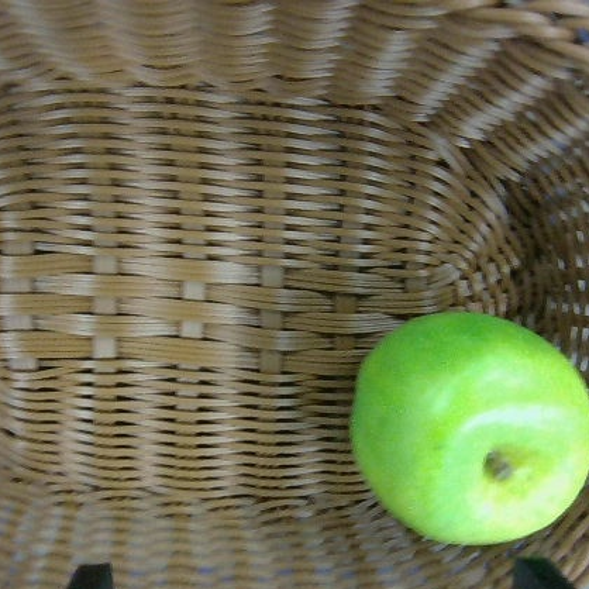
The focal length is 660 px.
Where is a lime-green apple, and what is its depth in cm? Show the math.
Pixel: (475, 426)
Endpoints: (474, 313), (474, 543)
Span in pixels = 543 - 313 = 230 px
Actual span ≈ 7.9 cm
Depth = focal length * actual span / span in pixels = 660 * 7.9 / 230 = 22.7 cm
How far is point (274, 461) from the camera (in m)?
0.28
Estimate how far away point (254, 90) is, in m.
0.24
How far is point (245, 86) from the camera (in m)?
0.24
